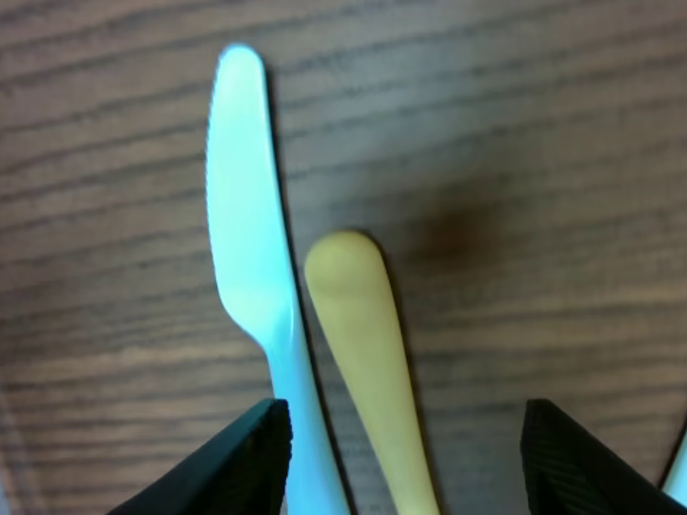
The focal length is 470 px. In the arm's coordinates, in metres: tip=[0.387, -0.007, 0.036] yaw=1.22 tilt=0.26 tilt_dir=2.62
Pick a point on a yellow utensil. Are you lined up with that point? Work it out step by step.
Yellow utensil: at (347, 271)
Where the gripper would land: (391, 347)
Offset right in the image ≈ -0.013 m
Offset up in the image ≈ 0.023 m
Image right, in the arm's axes = (cos(yaw), sin(yaw)) = (cos(1.22), sin(1.22)) = (0.344, 0.939)
Image up, in the arm's axes = (-sin(yaw), cos(yaw)) = (-0.939, 0.344)
Move = offset right · image right + offset up · image up = -0.013 · (0.344, 0.939) + 0.023 · (-0.939, 0.344) = (-0.026, -0.004) m
New position = tip + move = (0.387, -0.007) + (-0.026, -0.004) = (0.361, -0.011) m
Distance to move = √((-0.026)² + (-0.004)²) = 0.026 m
Lined up (within 0.02 m)? 0.026 ≥ 0.02, so no
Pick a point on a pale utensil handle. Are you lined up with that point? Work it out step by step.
Pale utensil handle: at (314, 492)
Where the gripper would land: (391, 347)
Offset right in the image ≈ -0.025 m
Offset up in the image ≈ -0.048 m
Image right, in the arm's axes = (cos(yaw), sin(yaw)) = (cos(1.22), sin(1.22)) = (0.344, 0.939)
Image up, in the arm's axes = (-sin(yaw), cos(yaw)) = (-0.939, 0.344)
Move = offset right · image right + offset up · image up = -0.025 · (0.344, 0.939) + (-0.048) · (-0.939, 0.344) = (0.036, -0.040) m
New position = tip + move = (0.387, -0.007) + (0.036, -0.040) = (0.423, -0.047) m
Distance to move = √(0.036² + (-0.040)²) = 0.054 m
Lined up (within 0.02 m)? 0.054 ≥ 0.02, so no
